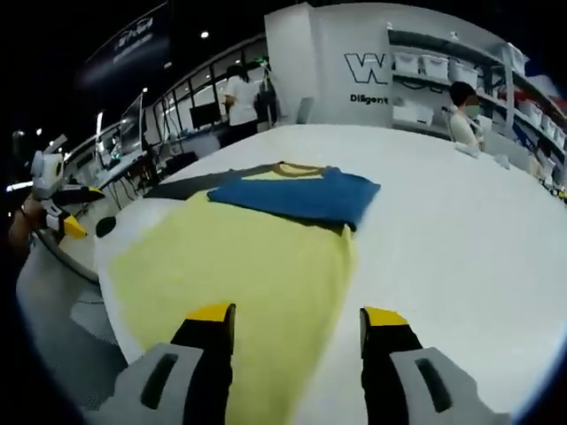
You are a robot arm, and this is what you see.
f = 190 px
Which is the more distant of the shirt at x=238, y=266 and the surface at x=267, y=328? the shirt at x=238, y=266
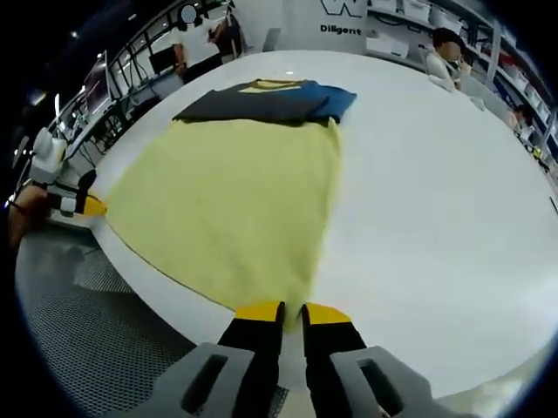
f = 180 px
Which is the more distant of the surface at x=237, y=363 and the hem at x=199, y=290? the hem at x=199, y=290
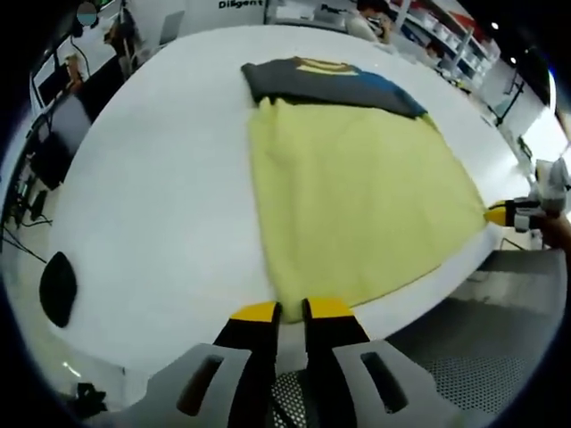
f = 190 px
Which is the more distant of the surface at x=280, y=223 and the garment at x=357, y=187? the garment at x=357, y=187
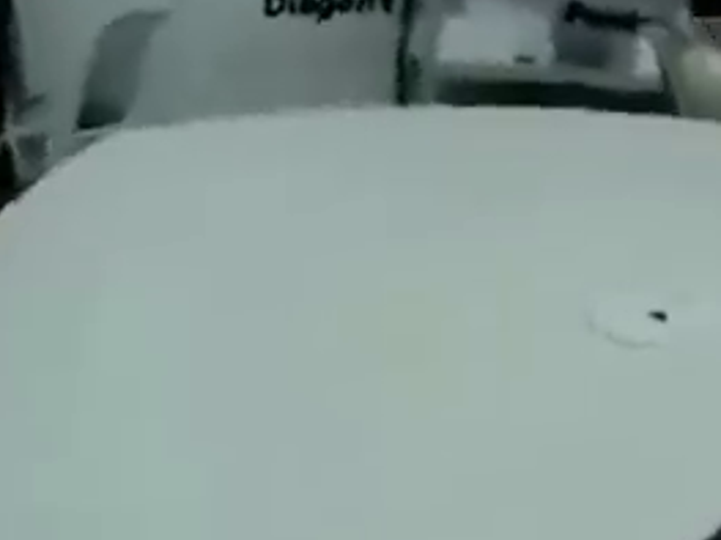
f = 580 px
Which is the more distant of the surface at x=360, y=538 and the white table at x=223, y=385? the white table at x=223, y=385
